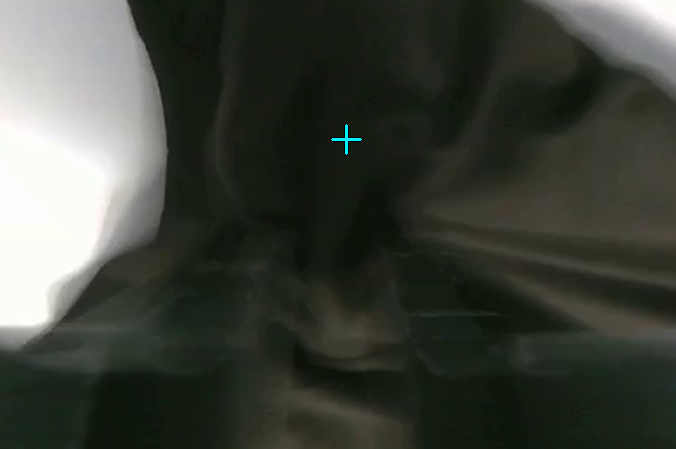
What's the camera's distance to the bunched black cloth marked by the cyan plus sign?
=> 118 millimetres
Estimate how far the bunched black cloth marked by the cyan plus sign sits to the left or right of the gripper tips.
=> 4 millimetres right
